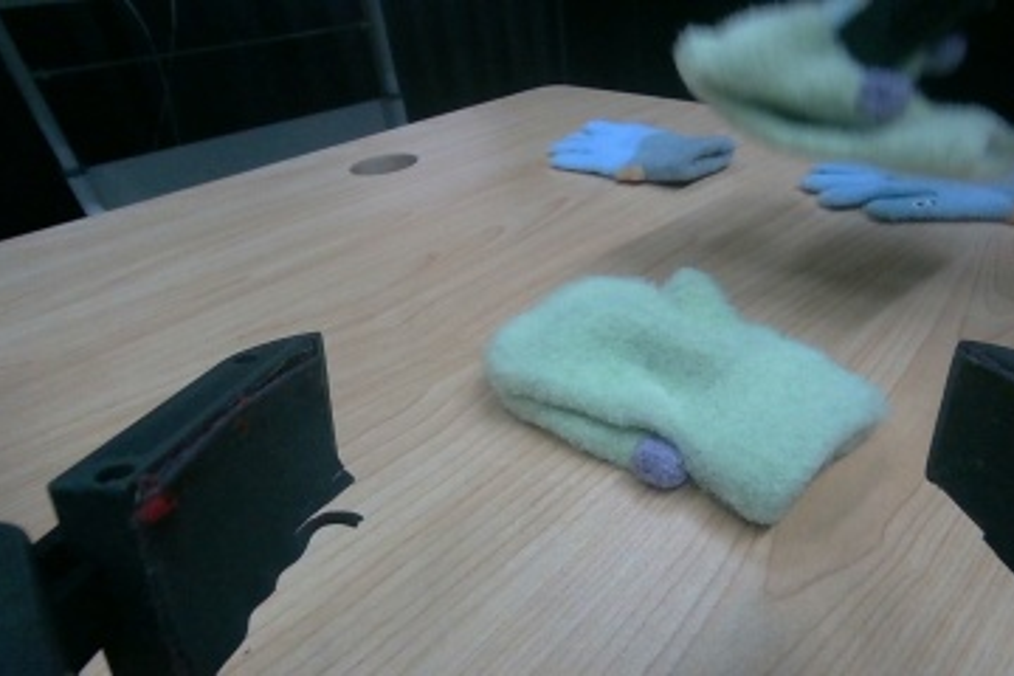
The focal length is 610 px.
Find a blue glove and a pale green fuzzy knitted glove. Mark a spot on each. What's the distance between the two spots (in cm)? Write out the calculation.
Blue glove: at (635, 153), depth ≈ 38.7 cm
Pale green fuzzy knitted glove: at (629, 364), depth ≈ 18.4 cm
Gap across the image ≈ 12.7 cm
Depth gap = 38.7 - 18.4 = 20.3 cm
Total distance = sqrt(gap across the image^2 + depth gap^2) = sqrt(12.7^2 + 20.3^2) = 23.9 cm
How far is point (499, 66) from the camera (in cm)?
161.3
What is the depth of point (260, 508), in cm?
7.2
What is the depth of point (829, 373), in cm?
17.7
